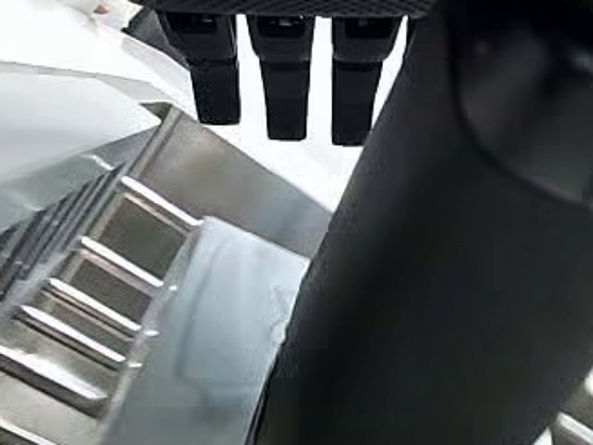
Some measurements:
* **distance from the cup at pixel (202, 347) to the spot at (548, 84):** 10.2 centimeters.
* **nearest to cam (the spot at (60, 120)|the spot at (174, 37)):** The spot at (174, 37).
* **camera depth of the cup at pixel (202, 347):** 12.6 centimeters.
* **the spot at (548, 84)-to-spot at (8, 240) depth gap:** 8.7 centimeters.
